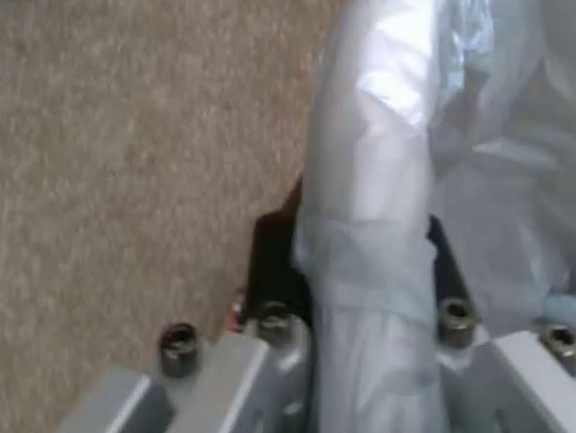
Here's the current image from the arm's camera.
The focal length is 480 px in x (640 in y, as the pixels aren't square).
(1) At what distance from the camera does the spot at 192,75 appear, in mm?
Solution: 388 mm
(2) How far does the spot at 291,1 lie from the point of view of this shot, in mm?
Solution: 432 mm
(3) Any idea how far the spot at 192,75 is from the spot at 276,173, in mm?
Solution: 91 mm
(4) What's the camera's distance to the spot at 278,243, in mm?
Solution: 118 mm
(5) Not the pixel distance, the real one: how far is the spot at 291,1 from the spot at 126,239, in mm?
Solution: 216 mm
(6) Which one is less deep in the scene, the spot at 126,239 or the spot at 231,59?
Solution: the spot at 126,239
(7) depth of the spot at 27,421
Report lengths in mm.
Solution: 304 mm
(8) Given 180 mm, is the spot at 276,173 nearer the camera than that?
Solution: no
